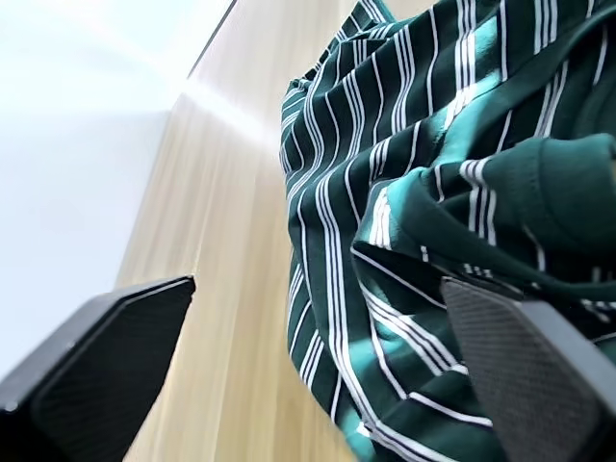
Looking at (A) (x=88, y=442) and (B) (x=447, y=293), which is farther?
(B) (x=447, y=293)

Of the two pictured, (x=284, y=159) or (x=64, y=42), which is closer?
(x=284, y=159)

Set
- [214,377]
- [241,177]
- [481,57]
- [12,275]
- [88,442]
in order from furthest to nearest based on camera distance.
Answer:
1. [12,275]
2. [241,177]
3. [214,377]
4. [481,57]
5. [88,442]

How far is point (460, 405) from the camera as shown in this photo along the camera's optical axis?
0.390ft

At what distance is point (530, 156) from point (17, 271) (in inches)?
31.25

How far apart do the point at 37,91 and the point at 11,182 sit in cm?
22.1

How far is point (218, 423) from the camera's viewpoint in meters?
0.227

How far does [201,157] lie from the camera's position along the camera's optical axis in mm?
502

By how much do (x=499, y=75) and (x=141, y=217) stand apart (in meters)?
0.734

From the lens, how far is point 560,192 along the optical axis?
0.340 feet

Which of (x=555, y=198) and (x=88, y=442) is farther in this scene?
(x=555, y=198)

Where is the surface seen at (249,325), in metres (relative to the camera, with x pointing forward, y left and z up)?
(0.248, 0.054, -0.064)

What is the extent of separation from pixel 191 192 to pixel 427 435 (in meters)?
0.472

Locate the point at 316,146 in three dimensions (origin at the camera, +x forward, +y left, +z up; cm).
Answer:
(25.1, -0.3, 9.0)

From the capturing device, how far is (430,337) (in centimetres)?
13.7

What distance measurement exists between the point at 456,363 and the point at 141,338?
0.395 feet

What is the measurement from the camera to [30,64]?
2.064 ft

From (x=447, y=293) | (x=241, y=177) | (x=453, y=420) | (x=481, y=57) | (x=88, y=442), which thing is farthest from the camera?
(x=241, y=177)

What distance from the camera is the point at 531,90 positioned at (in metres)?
0.139

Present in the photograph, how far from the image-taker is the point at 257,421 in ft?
0.654

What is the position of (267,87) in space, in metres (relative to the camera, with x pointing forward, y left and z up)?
(0.385, 0.061, 0.216)

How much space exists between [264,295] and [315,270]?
69mm

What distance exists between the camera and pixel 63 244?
616mm
